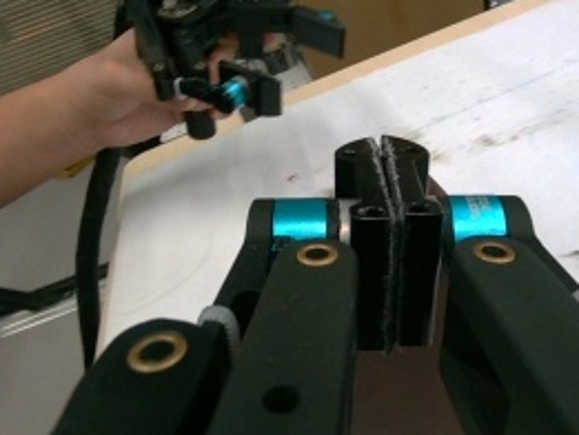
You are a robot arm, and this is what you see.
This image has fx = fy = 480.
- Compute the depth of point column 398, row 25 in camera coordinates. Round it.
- Estimated at 1.78 meters.
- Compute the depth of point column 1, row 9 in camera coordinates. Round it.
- Estimated at 2.01 meters.
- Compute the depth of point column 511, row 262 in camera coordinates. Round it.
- Estimated at 0.07 meters.
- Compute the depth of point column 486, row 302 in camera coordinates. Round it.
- Estimated at 0.06 meters.
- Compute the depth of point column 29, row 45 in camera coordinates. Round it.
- Estimated at 2.10 meters.
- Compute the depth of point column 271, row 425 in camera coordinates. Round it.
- Estimated at 0.05 meters.
